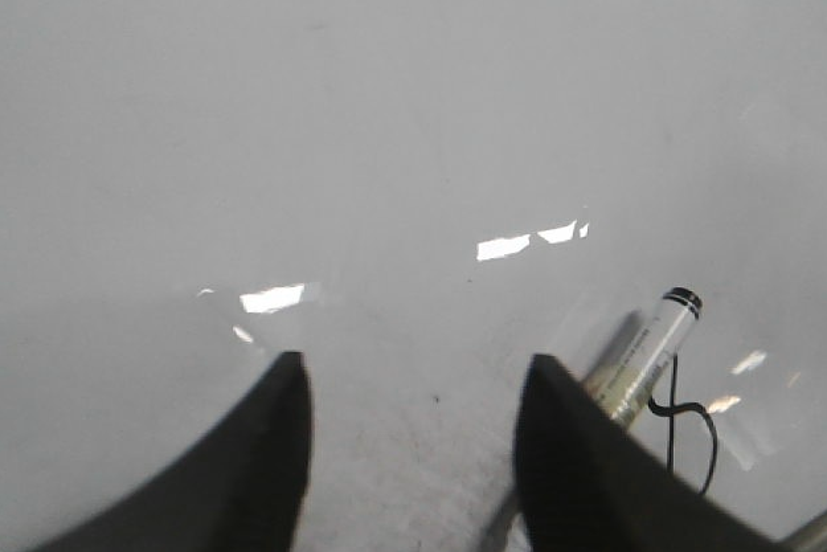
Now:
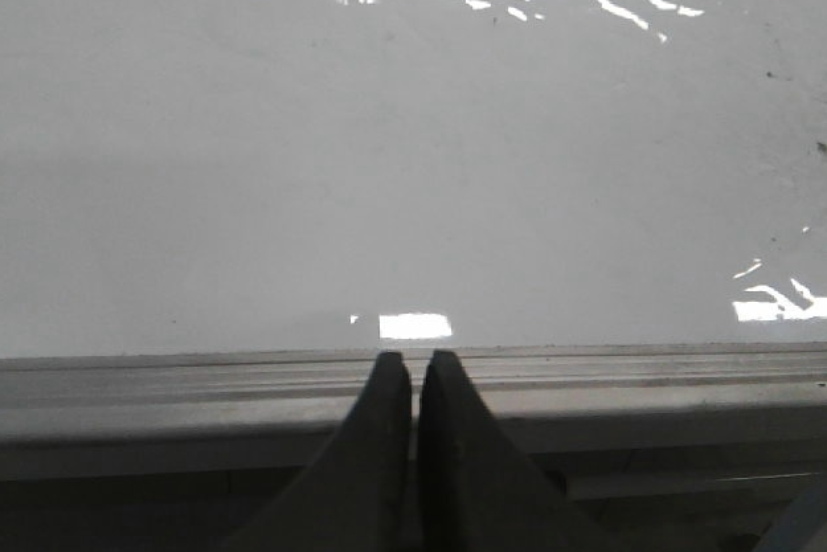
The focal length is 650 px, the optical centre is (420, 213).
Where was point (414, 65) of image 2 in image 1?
out of view
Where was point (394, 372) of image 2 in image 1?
on the gripper
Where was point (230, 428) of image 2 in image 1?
out of view
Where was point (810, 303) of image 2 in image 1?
out of view
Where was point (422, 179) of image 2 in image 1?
out of view
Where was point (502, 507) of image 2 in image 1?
on the gripper
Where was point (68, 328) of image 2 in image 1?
out of view
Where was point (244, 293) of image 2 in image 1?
out of view
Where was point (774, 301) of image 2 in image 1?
out of view
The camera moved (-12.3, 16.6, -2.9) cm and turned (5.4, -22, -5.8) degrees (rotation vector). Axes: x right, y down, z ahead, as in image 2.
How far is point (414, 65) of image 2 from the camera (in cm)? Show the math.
Match in image 1: out of view, so can't triangulate
Depth by eye: about 18.2 cm
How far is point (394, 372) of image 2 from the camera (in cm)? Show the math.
Match in image 1: it moves with the camera, so can't triangulate
Depth by eye: about 10.2 cm
